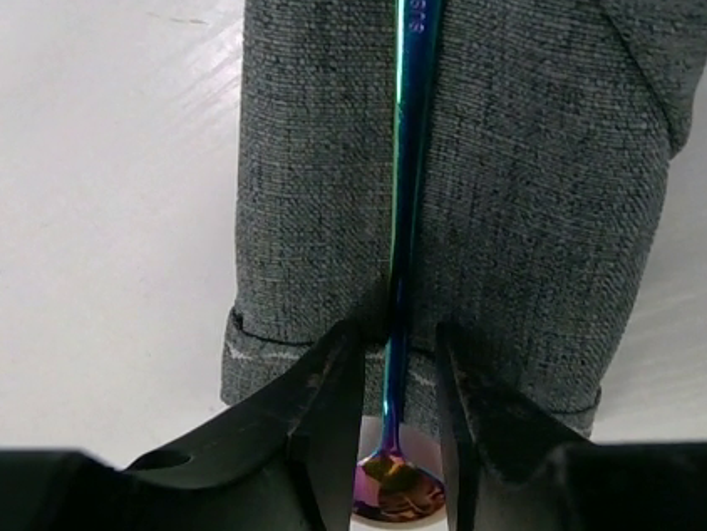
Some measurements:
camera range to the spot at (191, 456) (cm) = 7.8
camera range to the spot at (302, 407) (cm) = 9.5
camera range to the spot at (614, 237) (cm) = 12.7
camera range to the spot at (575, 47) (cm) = 11.2
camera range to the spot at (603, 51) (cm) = 11.0
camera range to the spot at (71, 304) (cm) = 20.6
